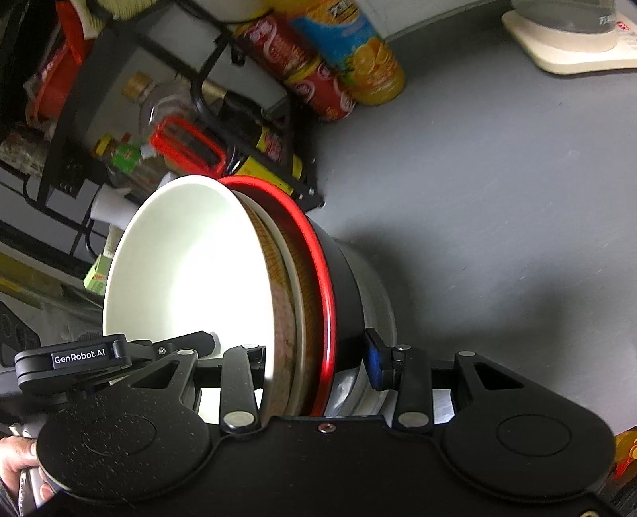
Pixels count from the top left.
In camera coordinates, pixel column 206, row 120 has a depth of 0.21 metres.
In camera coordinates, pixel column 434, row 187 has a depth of 0.25 metres.
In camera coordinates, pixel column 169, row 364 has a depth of 0.08 metres.
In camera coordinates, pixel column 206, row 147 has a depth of 0.26 metres.
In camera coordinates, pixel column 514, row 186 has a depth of 0.20 metres.
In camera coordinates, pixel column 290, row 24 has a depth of 0.25 metres.
